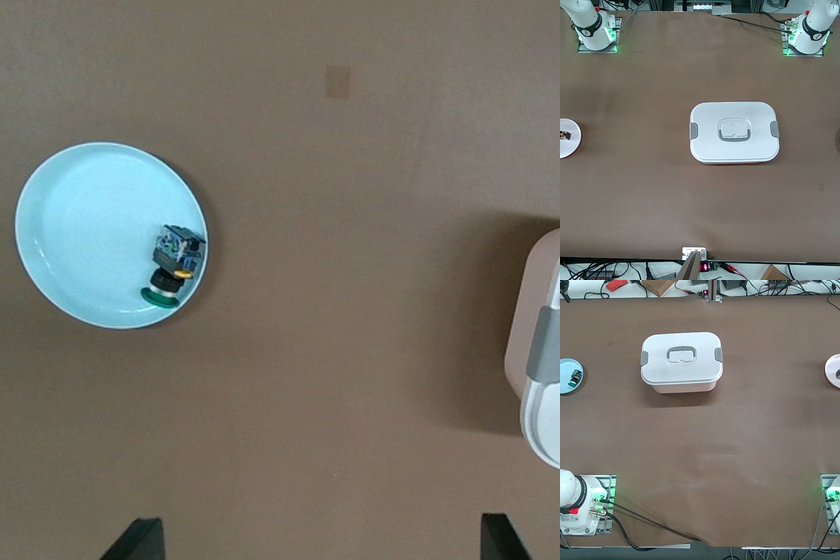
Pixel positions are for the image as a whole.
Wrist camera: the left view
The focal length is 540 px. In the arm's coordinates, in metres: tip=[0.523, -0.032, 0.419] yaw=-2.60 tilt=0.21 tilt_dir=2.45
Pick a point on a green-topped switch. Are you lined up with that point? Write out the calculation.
Green-topped switch: at (173, 262)
Where the gripper would land: (322, 269)
Offset right in the picture ≈ -0.145 m
Offset up in the picture ≈ 0.019 m
Picture right, in the arm's axes = (cos(yaw), sin(yaw)) = (cos(-2.60), sin(-2.60)) = (-0.857, -0.516)
Picture up, in the arm's axes = (-sin(yaw), cos(yaw)) = (0.516, -0.857)
Move = offset right * picture right + offset up * picture up = -0.145 * (-0.857, -0.516) + 0.019 * (0.516, -0.857) = (0.134, 0.059) m
New position = tip + move = (0.523, -0.032) + (0.134, 0.059) = (0.657, 0.027) m
Length of the move = sqrt(0.134^2 + 0.059^2) = 0.146 m
Lined up (within 0.02 m)? 0.146 >= 0.02, so no
